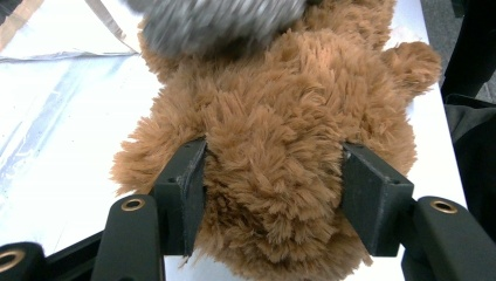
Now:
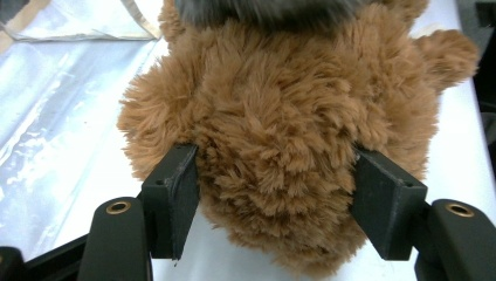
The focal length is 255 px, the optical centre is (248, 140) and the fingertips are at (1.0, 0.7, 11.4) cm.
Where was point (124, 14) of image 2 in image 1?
[104, 31]
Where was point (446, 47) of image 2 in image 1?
[412, 61]
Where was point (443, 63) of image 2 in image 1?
[411, 77]
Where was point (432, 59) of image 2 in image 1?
[400, 74]
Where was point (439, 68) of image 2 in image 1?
[407, 82]
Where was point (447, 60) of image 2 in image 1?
[414, 74]
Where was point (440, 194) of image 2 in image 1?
[423, 193]
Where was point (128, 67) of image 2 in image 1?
[112, 82]
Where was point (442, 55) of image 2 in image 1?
[409, 70]
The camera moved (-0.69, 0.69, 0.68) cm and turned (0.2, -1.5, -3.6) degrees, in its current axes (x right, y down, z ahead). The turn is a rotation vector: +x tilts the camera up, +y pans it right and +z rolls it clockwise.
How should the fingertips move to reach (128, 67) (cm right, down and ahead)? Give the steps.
In image 1: (112, 82)
Lens distortion: small
Corrected for the turn = (112, 82) rotated by (-0.2, 1.5, 3.6) degrees = (124, 76)
Parallax in y = 76 − 67 = 9 px, too small to triangulate
Estimated depth ≈ 26.5 cm
Right of the camera ≈ -12.6 cm
Down from the camera ≈ -7.7 cm
Offset = (right, down, depth) − fingertips = (-12.6, -7.7, 26.5) − (1.0, 0.7, 11.4) = (-13.6, -8.4, 15.1) cm
Between the fingers? no
